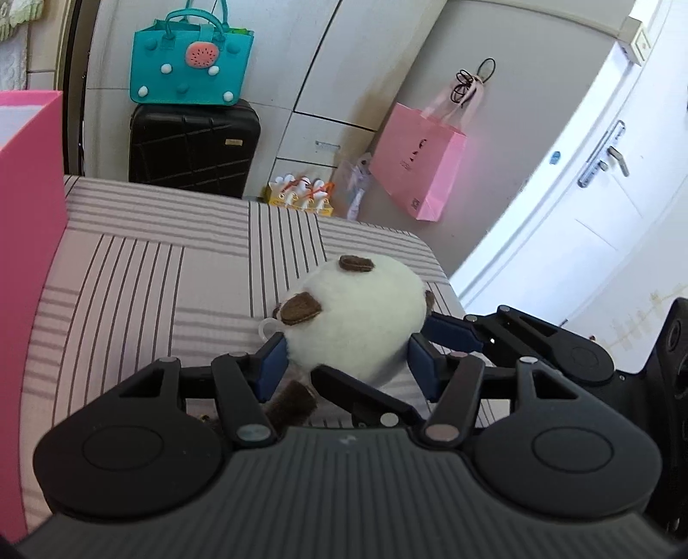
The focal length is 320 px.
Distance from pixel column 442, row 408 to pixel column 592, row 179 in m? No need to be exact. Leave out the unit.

0.87

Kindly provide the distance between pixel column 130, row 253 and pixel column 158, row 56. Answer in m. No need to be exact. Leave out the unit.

0.64

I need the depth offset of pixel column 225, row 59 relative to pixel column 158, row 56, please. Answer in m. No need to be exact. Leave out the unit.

0.09

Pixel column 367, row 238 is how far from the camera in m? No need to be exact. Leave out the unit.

0.35

